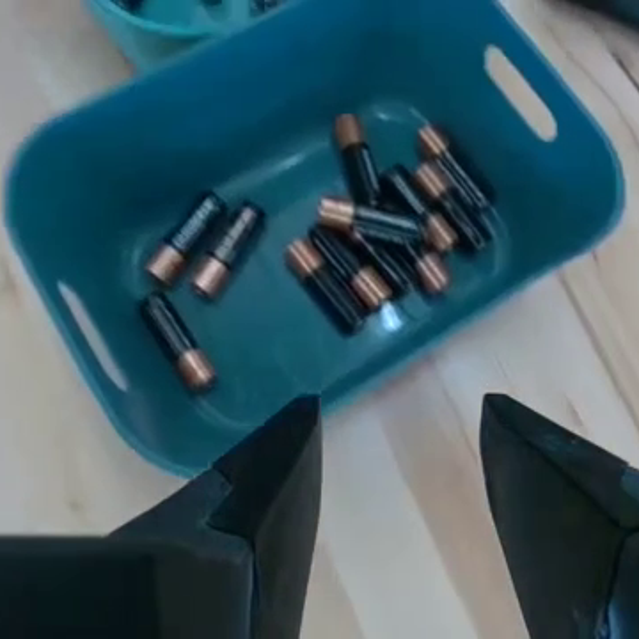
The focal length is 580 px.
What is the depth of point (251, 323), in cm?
26.8
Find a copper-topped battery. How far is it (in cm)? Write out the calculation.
Location: (176, 339)
Edge pixels: (148, 298), (209, 390)
Size in the image = sqrt((209 - 148)^2 + (390 - 298)^2) = 110 px
Actual size ≈ 4.9 cm
Distance = focal length * actual size / size in the image = 580 * 4.9 / 110 = 25.8 cm
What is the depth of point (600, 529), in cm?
6.3
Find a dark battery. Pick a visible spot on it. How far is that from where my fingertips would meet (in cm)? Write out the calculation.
Where the fingertips would meet: at (399, 425), depth ≈ 10.9 cm
Dark battery: at (231, 247), depth ≈ 26.6 cm
Ahead = object depth - fingertip depth = 26.6 - 10.9 = 15.7 cm
Right of the fingertips ≈ -6.2 cm
Down from the fingertips ≈ -5.5 cm
Total distance = sqrt(ahead^2 + right^2 + down^2) = sqrt(15.7^2 + (-6.2)^2 + (-5.5)^2) = 17.8 cm
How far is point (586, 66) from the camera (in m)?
0.32
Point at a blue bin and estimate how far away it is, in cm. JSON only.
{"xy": [219, 125], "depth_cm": 25.5}
